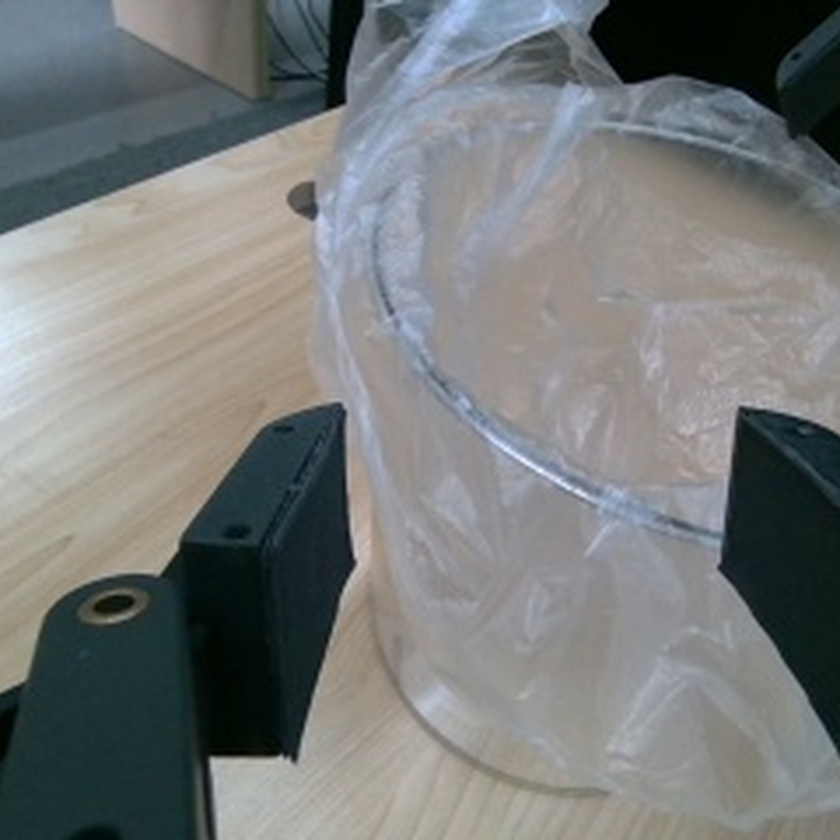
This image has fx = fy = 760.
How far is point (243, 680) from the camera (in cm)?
7.4
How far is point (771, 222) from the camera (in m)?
0.245
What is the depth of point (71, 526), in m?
0.288
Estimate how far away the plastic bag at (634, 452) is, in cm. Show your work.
Physical span ≈ 23.5 cm
Edges: (512, 777), (764, 109)
Span in the image = sqrt((764 - 512)^2 + (777 - 109)^2) = 714 px
Distance = focal length * physical span / span in the image = 760 * 23.5 / 714 = 25.0 cm
